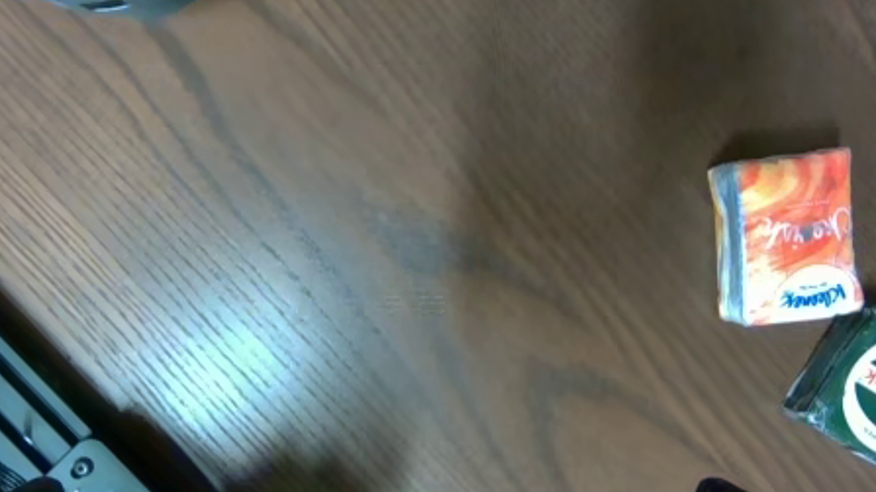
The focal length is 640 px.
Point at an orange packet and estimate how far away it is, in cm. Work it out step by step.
Position in the image: (782, 195)
Edge pixels: (778, 160), (792, 320)
Size in the image = sqrt((792 - 778)**2 + (320 - 160)**2) = 161 px
Actual size ~ 7.0 cm
Distance from the camera = focal length * actual size / size in the image = 640 * 7.0 / 161 = 27.8 cm
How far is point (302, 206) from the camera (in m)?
0.312
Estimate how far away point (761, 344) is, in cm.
30.7
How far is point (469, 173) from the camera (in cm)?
30.7
